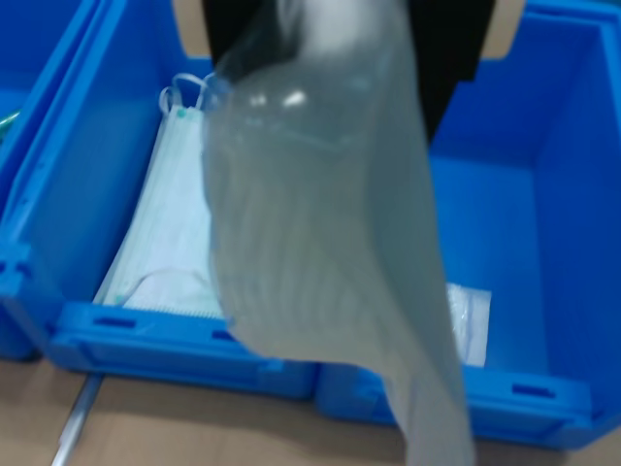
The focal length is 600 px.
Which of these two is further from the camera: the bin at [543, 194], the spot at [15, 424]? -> The bin at [543, 194] is farther.
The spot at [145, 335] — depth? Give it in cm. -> Estimated at 30.2 cm.
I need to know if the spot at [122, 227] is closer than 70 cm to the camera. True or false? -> True.
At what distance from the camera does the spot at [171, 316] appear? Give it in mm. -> 307 mm, roughly.
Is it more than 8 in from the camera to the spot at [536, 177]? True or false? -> True.
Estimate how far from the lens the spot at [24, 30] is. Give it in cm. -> Close to 44.5 cm.
